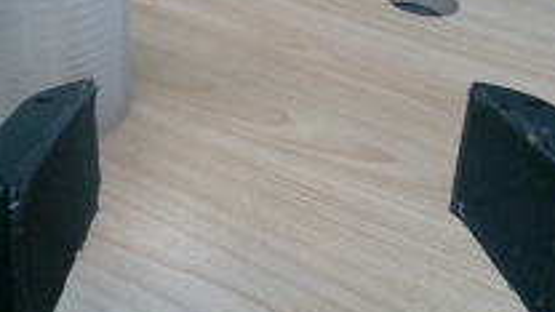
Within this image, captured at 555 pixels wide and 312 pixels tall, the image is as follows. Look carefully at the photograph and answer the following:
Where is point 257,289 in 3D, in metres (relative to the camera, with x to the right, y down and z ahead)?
(-0.008, 0.046, 0.209)

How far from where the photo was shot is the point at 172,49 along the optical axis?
0.309 metres

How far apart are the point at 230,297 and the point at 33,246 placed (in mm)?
136

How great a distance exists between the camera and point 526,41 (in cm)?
36.2

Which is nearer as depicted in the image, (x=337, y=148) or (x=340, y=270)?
(x=340, y=270)

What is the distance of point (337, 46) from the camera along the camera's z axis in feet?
1.086

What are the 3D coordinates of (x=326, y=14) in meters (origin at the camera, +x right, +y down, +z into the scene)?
(0.030, -0.088, 0.358)

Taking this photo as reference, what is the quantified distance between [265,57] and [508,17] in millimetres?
173

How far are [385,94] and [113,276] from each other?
6.61 inches

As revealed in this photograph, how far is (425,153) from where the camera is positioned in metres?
0.274

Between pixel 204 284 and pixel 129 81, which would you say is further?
pixel 129 81

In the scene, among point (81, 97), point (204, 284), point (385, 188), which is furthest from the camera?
point (385, 188)

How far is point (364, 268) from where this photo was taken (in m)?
0.222

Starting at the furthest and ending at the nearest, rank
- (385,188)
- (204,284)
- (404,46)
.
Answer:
1. (404,46)
2. (385,188)
3. (204,284)

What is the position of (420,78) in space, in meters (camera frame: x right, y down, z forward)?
(0.076, -0.042, 0.319)

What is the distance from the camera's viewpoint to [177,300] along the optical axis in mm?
201

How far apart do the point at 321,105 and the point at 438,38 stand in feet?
0.351

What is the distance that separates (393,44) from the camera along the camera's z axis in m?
0.342

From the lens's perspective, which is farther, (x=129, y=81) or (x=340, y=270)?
(x=129, y=81)

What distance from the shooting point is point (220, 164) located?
9.88 inches

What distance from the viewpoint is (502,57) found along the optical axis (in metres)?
0.344

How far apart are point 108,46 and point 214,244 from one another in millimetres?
88
